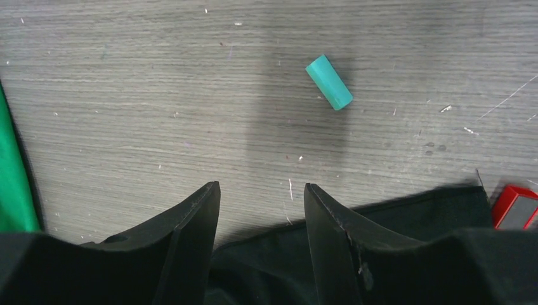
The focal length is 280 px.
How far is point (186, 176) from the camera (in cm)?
21.3
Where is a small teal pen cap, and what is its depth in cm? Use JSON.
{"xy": [320, 70], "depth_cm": 15.0}
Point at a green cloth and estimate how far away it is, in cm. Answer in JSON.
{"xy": [17, 212], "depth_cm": 26.9}
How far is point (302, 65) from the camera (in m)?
0.159
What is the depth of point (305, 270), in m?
0.201
